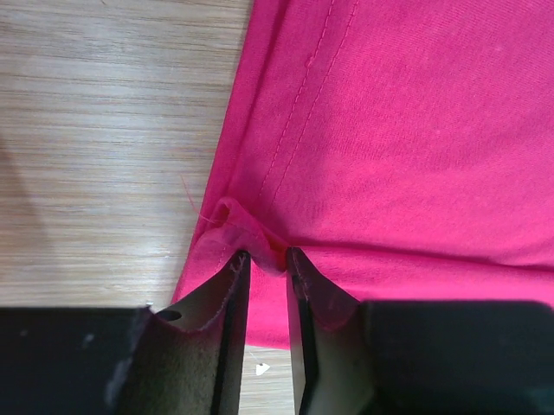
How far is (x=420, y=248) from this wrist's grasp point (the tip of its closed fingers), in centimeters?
7.5

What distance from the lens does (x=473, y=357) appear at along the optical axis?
0.031 metres

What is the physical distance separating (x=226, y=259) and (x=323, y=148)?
6.5cm

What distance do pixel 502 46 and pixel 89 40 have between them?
0.422 ft

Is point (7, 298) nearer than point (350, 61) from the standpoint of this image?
No

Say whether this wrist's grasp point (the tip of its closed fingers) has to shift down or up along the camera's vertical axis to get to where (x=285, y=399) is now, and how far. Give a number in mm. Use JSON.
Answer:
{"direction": "down", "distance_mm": 133}

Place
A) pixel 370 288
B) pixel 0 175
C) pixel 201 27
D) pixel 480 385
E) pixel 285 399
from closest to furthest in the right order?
pixel 480 385 → pixel 201 27 → pixel 0 175 → pixel 370 288 → pixel 285 399

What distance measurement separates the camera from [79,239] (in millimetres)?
147

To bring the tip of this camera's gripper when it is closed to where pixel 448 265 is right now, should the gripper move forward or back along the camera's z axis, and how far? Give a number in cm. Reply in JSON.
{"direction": "forward", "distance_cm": 2.3}

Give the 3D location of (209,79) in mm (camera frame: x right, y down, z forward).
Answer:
(-22, -42, 111)

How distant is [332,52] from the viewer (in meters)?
0.108

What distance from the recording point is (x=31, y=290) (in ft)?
0.538

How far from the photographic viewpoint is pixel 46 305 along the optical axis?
172mm

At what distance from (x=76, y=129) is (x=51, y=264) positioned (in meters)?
0.074

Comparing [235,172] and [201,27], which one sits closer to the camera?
[201,27]

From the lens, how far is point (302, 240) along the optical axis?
0.155m

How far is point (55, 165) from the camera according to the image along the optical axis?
0.124m

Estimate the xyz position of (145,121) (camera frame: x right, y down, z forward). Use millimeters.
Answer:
(-46, -30, 117)

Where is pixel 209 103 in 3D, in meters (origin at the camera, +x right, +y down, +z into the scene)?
(-0.023, -0.036, 0.115)

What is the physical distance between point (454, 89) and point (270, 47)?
0.215 ft

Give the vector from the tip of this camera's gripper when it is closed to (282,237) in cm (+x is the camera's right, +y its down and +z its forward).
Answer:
(0.5, -0.6, 0.3)

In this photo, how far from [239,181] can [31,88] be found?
0.243ft

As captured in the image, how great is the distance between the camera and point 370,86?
11.5cm

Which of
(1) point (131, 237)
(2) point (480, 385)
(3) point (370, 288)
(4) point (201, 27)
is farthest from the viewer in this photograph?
(3) point (370, 288)

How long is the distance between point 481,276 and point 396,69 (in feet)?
0.409

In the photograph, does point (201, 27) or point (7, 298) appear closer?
point (201, 27)

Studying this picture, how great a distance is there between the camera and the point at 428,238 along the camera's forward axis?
6.38 inches
